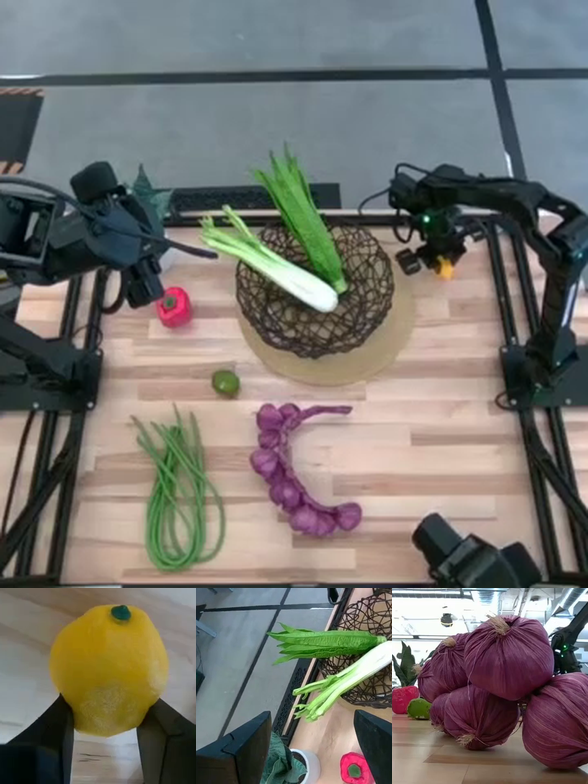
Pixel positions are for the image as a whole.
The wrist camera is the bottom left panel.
1. Is the yellow lemon at (108, 668) small enough across to fit a 89 mm opening? Answer in JSON.
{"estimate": true}
